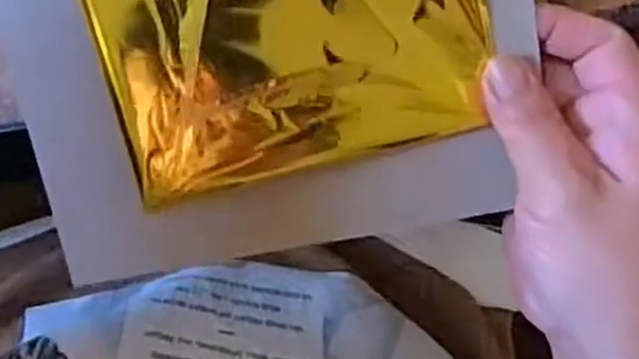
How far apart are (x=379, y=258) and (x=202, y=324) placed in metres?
0.102

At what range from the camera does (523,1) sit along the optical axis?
290 mm

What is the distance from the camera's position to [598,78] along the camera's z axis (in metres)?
0.291

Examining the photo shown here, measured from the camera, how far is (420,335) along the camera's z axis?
391 millimetres

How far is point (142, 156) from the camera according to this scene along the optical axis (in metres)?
0.289

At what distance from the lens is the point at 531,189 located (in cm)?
28.0

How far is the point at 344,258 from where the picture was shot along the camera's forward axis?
0.407 m

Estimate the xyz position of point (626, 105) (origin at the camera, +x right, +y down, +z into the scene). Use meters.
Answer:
(0.106, -0.026, 0.283)

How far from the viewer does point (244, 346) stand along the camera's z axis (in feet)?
1.157

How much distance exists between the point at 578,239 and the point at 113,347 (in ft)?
0.607

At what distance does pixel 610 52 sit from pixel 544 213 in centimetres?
6.4

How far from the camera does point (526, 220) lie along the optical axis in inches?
11.18

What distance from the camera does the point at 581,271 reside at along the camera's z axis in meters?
0.274

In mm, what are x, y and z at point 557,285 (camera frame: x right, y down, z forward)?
(79, 35, 281)

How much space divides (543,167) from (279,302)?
0.150 m

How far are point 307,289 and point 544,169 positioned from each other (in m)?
0.150

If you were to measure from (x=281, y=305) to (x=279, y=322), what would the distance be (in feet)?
0.035

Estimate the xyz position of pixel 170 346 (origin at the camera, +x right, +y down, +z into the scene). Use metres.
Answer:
(-0.062, 0.069, 0.340)
